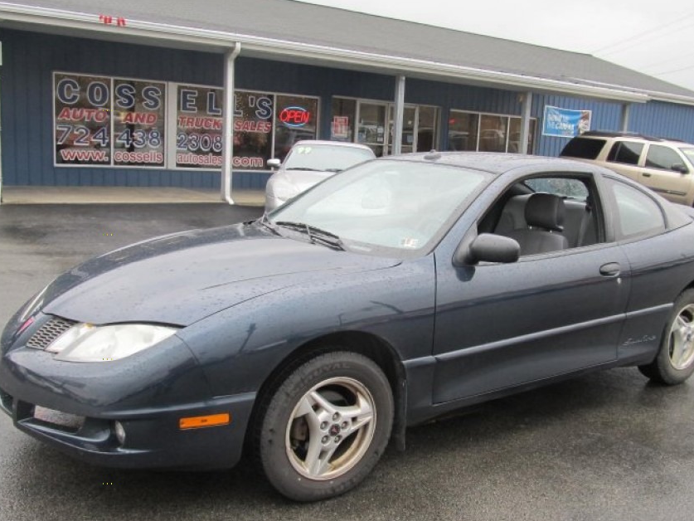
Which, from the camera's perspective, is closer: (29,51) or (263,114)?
(29,51)

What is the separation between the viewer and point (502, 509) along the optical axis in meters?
3.13

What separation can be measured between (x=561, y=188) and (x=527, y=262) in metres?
1.39

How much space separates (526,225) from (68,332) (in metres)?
2.80

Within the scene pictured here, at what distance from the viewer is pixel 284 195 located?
10344 millimetres

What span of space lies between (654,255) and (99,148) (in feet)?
45.6

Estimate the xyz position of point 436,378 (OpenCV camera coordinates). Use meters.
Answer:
(0.44, 0.58, 3.39)

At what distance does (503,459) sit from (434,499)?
61 centimetres

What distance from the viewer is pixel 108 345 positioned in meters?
2.81

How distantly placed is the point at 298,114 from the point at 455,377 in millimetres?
15609

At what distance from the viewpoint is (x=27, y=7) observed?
11512 mm

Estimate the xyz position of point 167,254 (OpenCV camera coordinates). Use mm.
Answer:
(-912, -32, 3555)

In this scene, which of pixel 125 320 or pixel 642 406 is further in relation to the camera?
pixel 642 406

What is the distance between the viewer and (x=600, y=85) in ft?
66.0

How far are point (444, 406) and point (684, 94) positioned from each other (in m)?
25.5

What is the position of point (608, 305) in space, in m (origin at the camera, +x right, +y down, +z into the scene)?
(1.57, 0.27, 4.15)

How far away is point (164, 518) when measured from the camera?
9.56 ft

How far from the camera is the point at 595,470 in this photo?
3559 millimetres

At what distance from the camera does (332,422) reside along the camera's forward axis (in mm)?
3075

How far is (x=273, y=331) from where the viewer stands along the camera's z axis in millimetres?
2864

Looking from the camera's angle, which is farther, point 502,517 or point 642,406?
point 642,406

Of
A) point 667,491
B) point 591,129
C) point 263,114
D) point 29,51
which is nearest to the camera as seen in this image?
point 667,491

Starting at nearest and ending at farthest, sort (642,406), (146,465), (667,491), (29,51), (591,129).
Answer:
(146,465) < (667,491) < (642,406) < (29,51) < (591,129)
